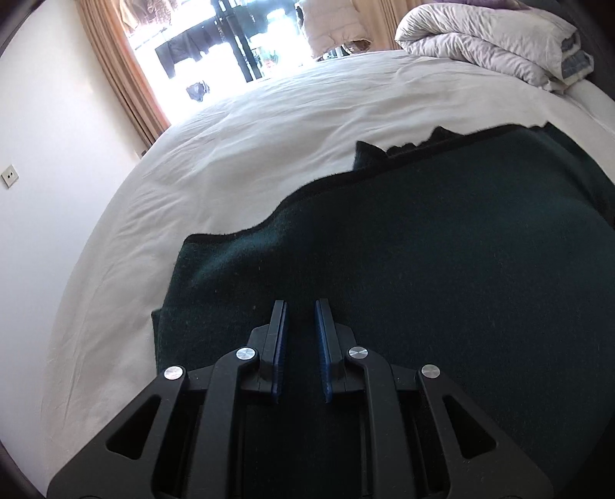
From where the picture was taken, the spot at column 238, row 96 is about 81cm away.
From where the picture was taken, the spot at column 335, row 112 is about 37cm away.
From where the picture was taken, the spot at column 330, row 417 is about 9cm away.
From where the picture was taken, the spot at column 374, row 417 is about 5cm away.
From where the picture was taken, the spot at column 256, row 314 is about 13cm away.
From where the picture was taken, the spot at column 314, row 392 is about 10cm away.
